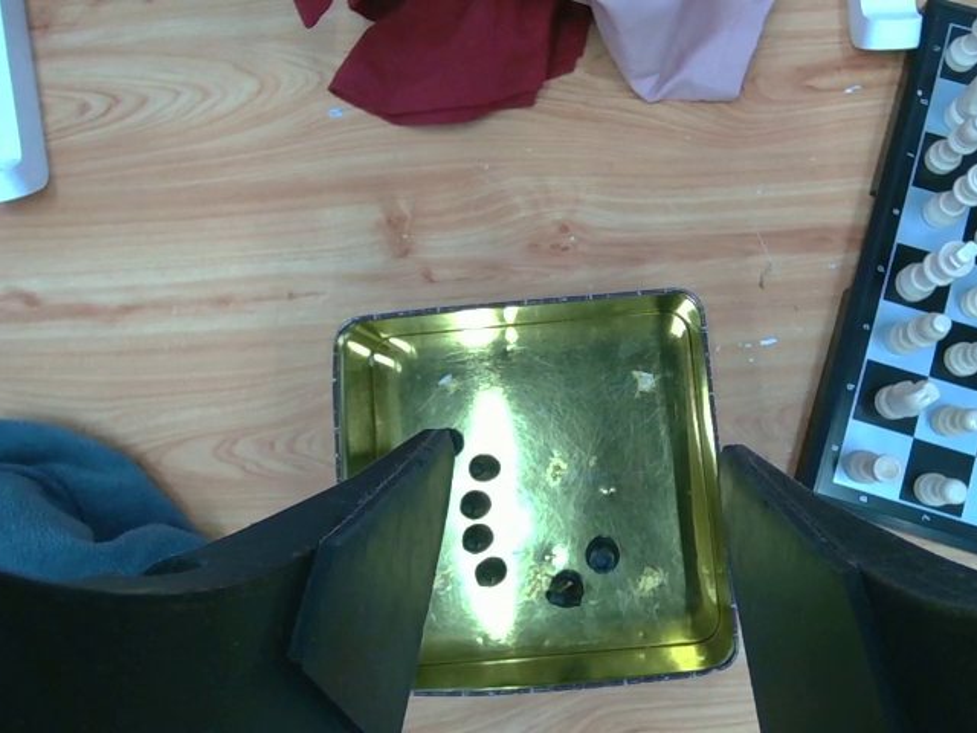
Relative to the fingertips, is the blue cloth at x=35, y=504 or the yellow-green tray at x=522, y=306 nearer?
It's the yellow-green tray.
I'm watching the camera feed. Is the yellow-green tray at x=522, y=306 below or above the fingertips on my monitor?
The yellow-green tray at x=522, y=306 appears above the fingertips in the 2D image.
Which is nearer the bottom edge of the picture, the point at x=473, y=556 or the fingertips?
The point at x=473, y=556 is nearer the bottom of the picture than the fingertips.
